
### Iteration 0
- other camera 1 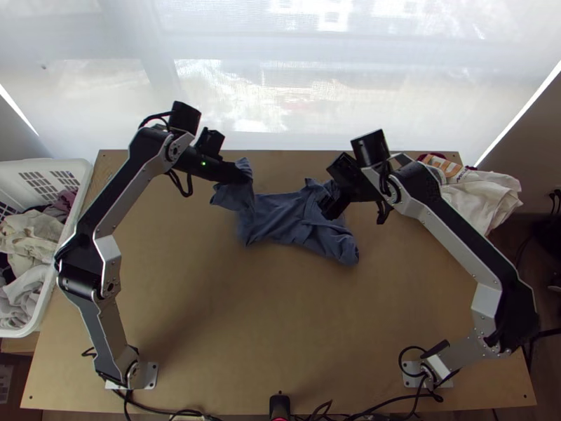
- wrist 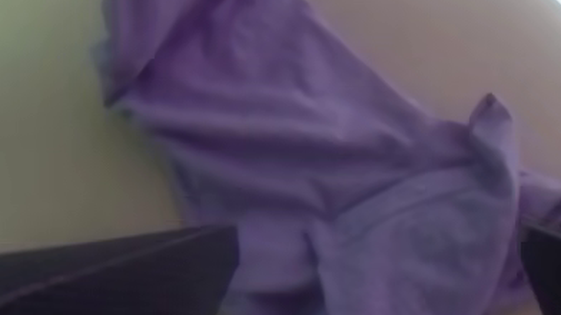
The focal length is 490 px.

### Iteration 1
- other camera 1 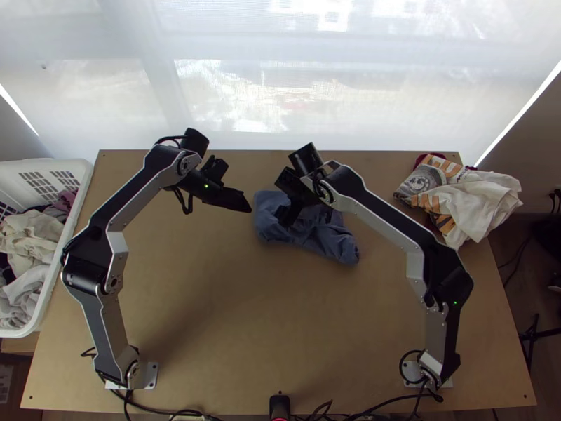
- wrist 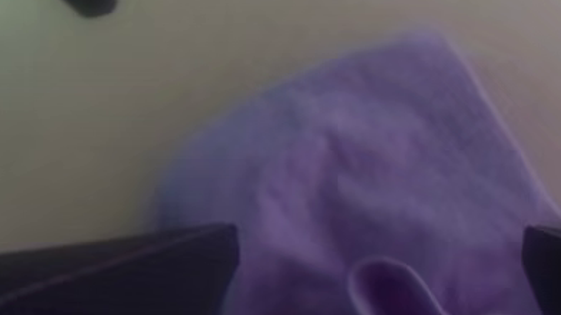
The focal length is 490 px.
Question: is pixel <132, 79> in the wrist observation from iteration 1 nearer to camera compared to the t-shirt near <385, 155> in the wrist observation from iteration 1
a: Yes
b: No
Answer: b: No

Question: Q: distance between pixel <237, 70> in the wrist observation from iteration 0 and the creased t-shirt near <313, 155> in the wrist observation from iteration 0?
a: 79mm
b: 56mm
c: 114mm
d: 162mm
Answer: a: 79mm


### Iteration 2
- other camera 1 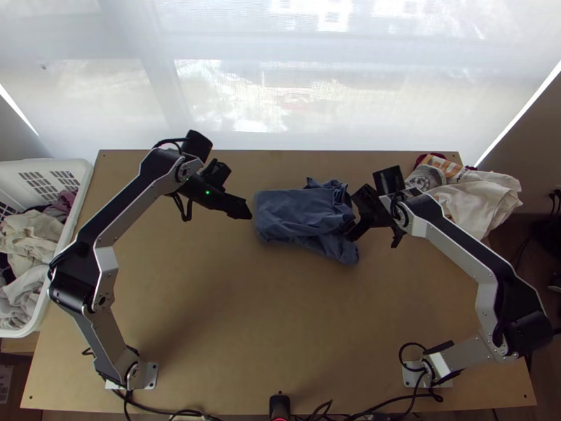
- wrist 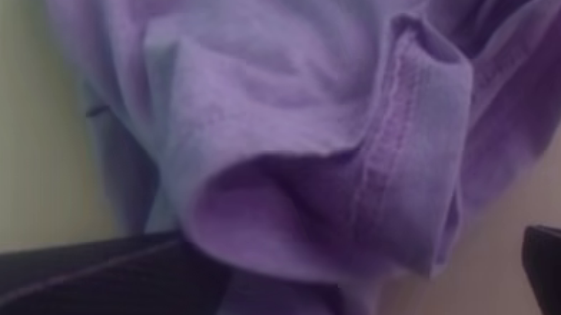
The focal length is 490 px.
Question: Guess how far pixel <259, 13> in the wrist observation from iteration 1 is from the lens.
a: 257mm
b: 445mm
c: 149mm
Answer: a: 257mm

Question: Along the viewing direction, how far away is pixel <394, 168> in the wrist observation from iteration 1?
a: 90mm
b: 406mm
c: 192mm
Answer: c: 192mm

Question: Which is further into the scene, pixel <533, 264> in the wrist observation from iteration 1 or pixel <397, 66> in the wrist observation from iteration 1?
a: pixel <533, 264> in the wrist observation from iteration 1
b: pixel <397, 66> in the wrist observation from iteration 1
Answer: b: pixel <397, 66> in the wrist observation from iteration 1

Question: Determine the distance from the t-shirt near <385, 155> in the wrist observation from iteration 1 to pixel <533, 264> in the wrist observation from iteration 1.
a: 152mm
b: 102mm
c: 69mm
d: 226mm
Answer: b: 102mm

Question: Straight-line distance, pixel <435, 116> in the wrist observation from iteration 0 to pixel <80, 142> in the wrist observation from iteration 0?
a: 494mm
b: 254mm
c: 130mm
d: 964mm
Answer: b: 254mm

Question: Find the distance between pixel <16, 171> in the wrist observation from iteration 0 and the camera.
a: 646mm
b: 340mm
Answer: b: 340mm

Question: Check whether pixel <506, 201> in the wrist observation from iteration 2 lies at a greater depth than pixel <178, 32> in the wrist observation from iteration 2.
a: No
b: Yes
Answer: b: Yes

